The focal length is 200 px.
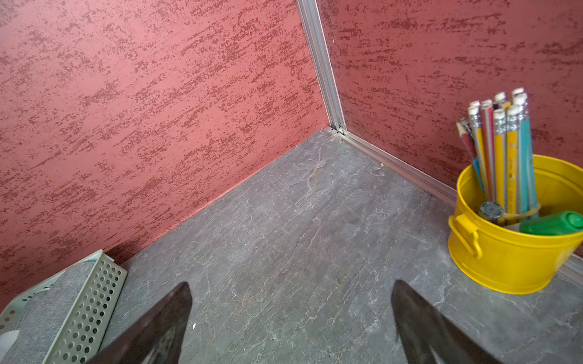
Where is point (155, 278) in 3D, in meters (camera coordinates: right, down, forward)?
(-0.301, 0.213, 0.465)

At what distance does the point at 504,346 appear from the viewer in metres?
0.206

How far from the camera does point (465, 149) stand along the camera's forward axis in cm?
32.2

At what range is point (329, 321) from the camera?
0.278 meters

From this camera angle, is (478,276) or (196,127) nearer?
(478,276)

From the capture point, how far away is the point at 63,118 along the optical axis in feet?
1.279

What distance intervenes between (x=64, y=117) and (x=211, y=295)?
1.384ft

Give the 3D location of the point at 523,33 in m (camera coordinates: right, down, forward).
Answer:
(0.234, -0.134, 0.203)

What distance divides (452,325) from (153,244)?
65.0 centimetres

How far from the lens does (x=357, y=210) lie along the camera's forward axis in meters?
0.378

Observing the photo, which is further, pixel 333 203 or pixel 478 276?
pixel 333 203

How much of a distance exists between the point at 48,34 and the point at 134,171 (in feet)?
0.841

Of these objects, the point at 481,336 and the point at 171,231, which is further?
the point at 171,231

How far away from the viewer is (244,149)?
0.568 m

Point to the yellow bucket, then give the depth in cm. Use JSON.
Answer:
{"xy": [504, 252], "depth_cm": 18.8}

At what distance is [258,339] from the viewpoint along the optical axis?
297 millimetres

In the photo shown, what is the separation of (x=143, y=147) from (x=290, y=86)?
382 mm

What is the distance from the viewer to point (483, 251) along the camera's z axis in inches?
7.99
